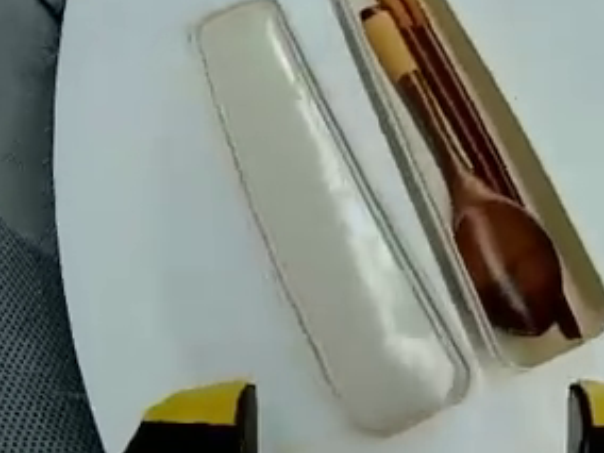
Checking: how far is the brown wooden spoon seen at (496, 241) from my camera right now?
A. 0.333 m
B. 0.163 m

B.

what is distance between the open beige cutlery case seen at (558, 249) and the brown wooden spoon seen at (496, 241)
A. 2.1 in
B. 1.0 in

B.

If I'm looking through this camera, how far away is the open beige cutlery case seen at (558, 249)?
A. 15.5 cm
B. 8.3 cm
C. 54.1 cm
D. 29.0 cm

A.

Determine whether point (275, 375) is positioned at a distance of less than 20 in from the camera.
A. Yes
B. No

A.

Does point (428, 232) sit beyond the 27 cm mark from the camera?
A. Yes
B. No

B.

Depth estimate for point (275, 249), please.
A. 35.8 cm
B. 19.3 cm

B.

